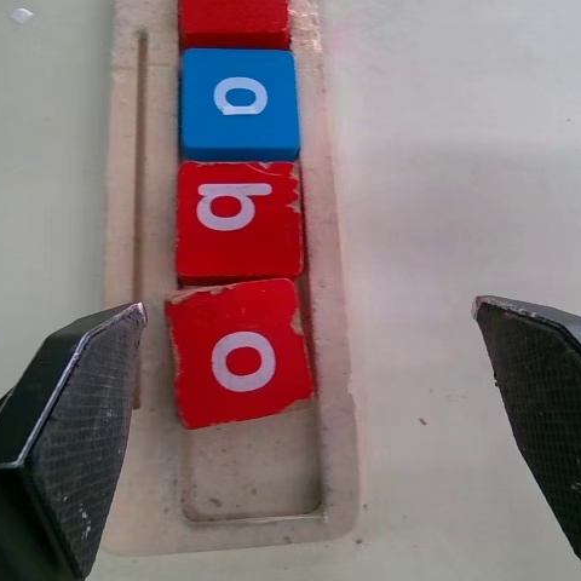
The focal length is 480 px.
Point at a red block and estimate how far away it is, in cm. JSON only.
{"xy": [235, 333], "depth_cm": 10.7}
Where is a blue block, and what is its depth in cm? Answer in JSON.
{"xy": [239, 93], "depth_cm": 12.6}
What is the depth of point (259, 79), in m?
0.128
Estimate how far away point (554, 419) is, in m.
0.074
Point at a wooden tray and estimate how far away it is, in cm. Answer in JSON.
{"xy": [270, 481], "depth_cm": 10.7}
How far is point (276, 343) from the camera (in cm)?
10.7
